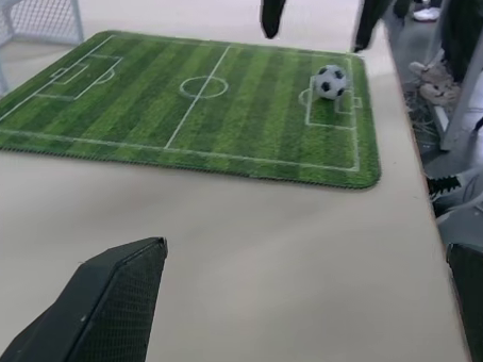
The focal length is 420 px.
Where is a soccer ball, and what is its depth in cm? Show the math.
Location: (331, 78)
Edge pixels: (330, 65), (330, 99)
Apparent span = 99 - 65 = 34 px
Real span ≈ 2.1 cm
Depth = focal length * real span / apparent span = 420 * 2.1 / 34 = 25.9 cm
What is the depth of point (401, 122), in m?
0.273
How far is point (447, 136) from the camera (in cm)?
142.0
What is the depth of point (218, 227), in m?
0.190
